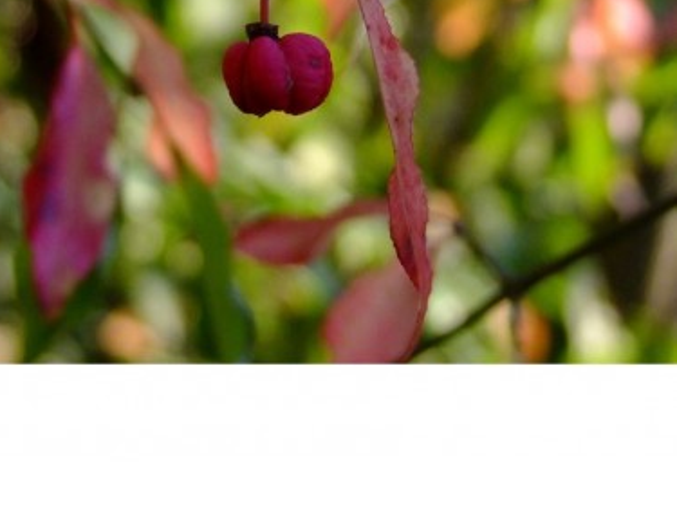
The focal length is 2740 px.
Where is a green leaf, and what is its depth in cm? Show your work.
Position in the image: (217, 273)
Edges: (186, 168), (235, 361)
Size in pixels = sqrt((235 - 186)^2 + (361 - 168)^2) = 199 px
Physical size: about 3.2 cm
Distance from the camera = focal length * physical size / size in pixels = 2740 * 3.2 / 199 = 44.1 cm
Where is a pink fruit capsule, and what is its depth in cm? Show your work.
Position in the image: (277, 71)
Edges: (222, 69), (333, 74)
Size in pixels = sqrt((333 - 222)^2 + (74 - 69)^2) = 111 px
Physical size: about 1.3 cm
Distance from the camera = focal length * physical size / size in pixels = 2740 * 1.3 / 111 = 32.1 cm
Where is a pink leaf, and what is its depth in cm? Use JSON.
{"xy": [401, 136], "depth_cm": 31.0}
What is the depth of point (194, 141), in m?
0.46
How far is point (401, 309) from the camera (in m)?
0.45
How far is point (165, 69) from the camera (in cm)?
46.3
